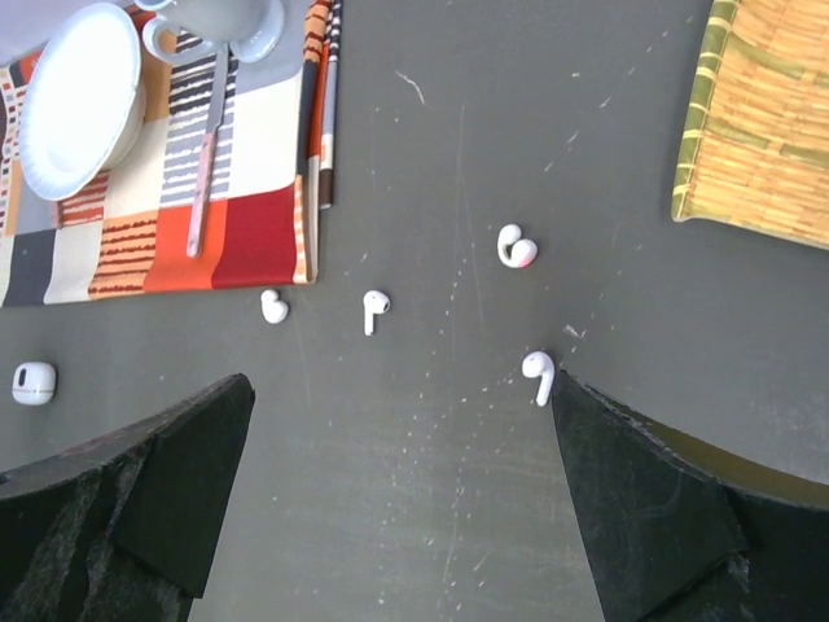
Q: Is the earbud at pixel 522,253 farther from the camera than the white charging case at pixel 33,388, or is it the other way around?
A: The white charging case.
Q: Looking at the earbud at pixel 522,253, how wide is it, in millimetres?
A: 27 mm.
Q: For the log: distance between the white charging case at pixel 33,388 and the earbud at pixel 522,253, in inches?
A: 20.6 in.
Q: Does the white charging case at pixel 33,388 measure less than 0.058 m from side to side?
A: Yes.
